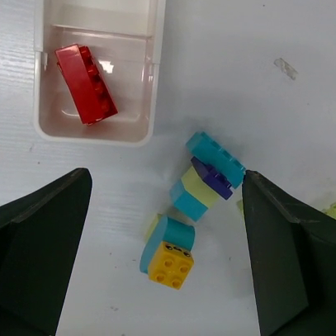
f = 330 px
Work out how far left or right the red brick at (85, 93) is from the claw. Answer in cm. Answer: 6.9 to the left
Please estimate how far the red brick at (85, 93) lies ahead of the gripper tips along its pointing axis. Answer in cm. Answer: 12.0
Along the approach direction, how far must the gripper still advance to reach the cyan-and-yellow brick at (168, 247) (cm)? Answer: 3.2
